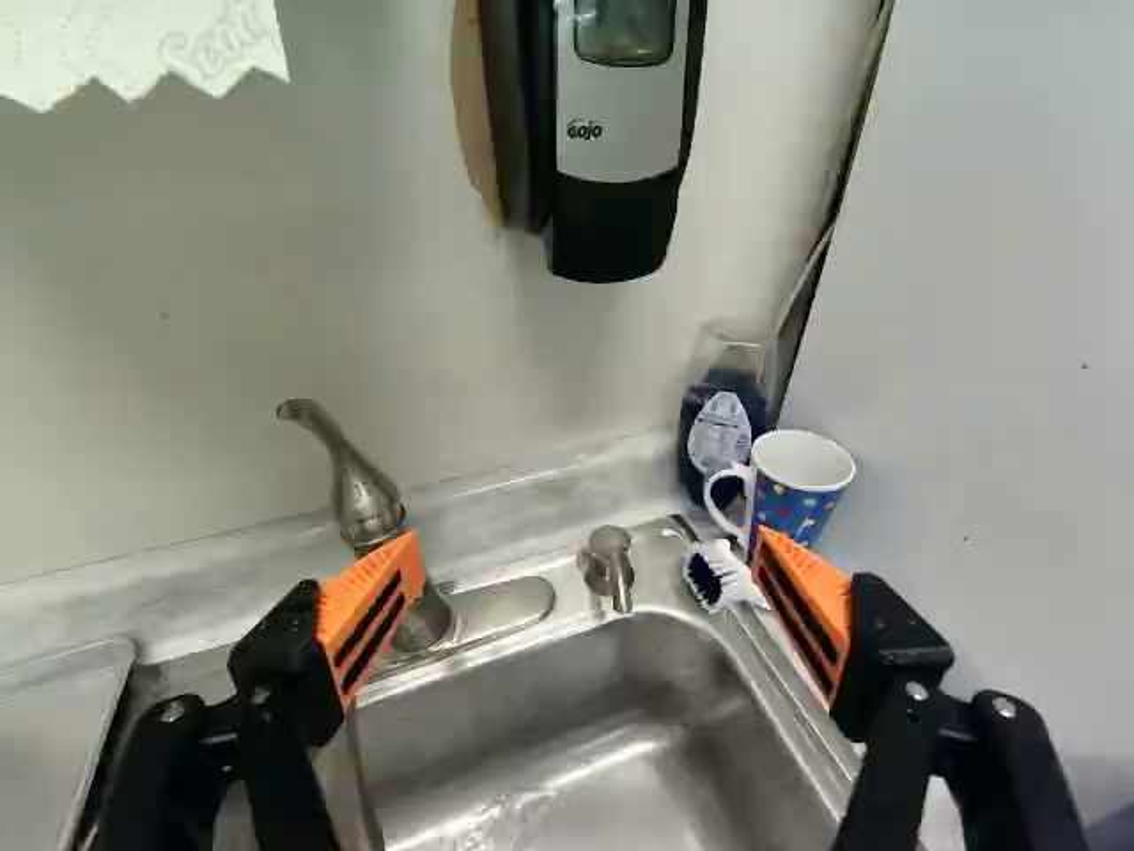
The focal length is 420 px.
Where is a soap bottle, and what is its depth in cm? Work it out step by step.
Position in the image: (734, 367)
Opposite edges: (680, 411), (767, 420)
Size in the image = √((767 - 680)² + (420 - 411)²) = 87 px
Real size ≈ 8.5 cm
Distance = focal length × real size / size in the image = 420 × 8.5 / 87 = 41.0 cm
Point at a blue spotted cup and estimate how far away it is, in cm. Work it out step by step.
Position in the image: (801, 470)
Opposite edges: (731, 535), (840, 447)
Size in the image = √((840 - 731)² + (535 - 447)²) = 140 px
Real size ≈ 13.6 cm
Distance = focal length × real size / size in the image = 420 × 13.6 / 140 = 40.8 cm
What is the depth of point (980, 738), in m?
0.10
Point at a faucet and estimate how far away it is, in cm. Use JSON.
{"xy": [367, 509], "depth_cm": 30.6}
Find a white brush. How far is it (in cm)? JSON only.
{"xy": [718, 577], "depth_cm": 40.1}
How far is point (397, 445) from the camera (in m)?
0.41
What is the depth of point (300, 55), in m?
0.24
